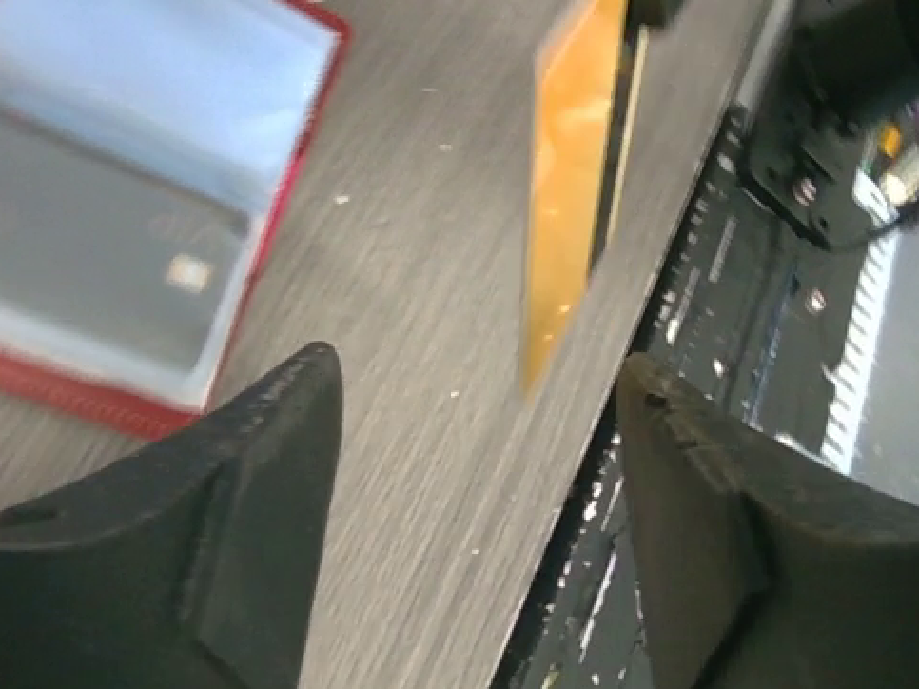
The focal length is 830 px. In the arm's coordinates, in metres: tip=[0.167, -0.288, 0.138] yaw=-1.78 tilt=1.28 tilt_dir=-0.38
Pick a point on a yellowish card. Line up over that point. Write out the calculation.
Yellowish card: at (581, 130)
Going straight down, the gripper lands at: (273, 446)
Offset right in the image: about -0.005 m, after correcting for the viewing angle (in raw pixels, the point is right of the landing spot)
Offset up in the image: about 0.027 m
Image right, in the arm's axes = (cos(yaw), sin(yaw)) = (cos(-1.78), sin(-1.78)) = (-0.208, -0.978)
Image up, in the arm's axes = (-sin(yaw), cos(yaw)) = (0.978, -0.208)
Move = offset right * image right + offset up * image up = -0.005 * (-0.208, -0.978) + 0.027 * (0.978, -0.208) = (0.027, -0.001) m
Goal = tip + move = (0.167, -0.288) + (0.027, -0.001) = (0.194, -0.289) m
Length of the move = sqrt(0.027^2 + (-0.001)^2) = 0.027 m
Lined up to begin with (within 0.02 m)? 0.027 >= 0.02, so no
